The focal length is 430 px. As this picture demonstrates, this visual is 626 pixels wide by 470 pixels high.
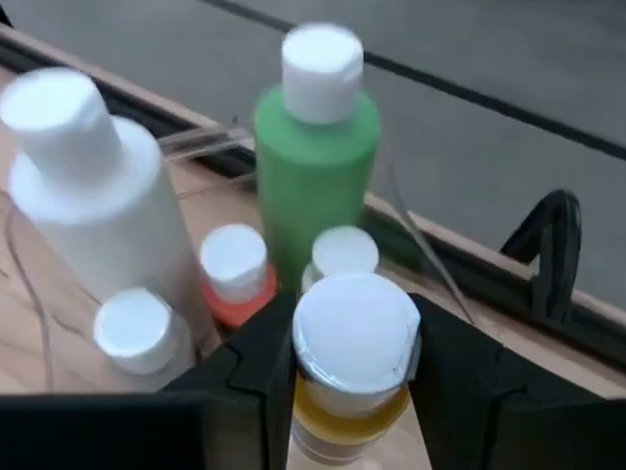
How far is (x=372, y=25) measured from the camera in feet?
6.610

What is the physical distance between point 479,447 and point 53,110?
0.131m

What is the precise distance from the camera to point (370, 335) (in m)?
0.085

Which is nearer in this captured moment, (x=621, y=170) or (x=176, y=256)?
(x=176, y=256)

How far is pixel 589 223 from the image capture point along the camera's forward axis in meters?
1.417

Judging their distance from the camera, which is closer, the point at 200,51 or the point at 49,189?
the point at 49,189

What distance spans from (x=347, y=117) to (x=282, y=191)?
39 mm

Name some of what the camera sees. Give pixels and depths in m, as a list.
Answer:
- small yellow bottle [349,366]: 0.082 m
- tall white bottle [101,196]: 0.135 m
- tall green bottle [314,143]: 0.154 m

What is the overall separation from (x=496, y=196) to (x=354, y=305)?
4.979 feet

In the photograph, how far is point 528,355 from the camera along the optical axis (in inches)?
10.43

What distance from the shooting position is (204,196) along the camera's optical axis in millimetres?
314

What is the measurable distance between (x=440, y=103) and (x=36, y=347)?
5.652 ft

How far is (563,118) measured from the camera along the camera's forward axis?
5.559 feet

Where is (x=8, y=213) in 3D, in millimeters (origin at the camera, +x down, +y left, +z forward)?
(-15, 215, 298)

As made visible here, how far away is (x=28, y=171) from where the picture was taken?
136 mm

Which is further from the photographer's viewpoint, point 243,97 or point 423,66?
point 423,66

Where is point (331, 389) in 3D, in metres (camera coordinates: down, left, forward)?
(0.029, -0.003, 0.081)

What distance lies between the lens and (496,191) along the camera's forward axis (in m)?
1.476
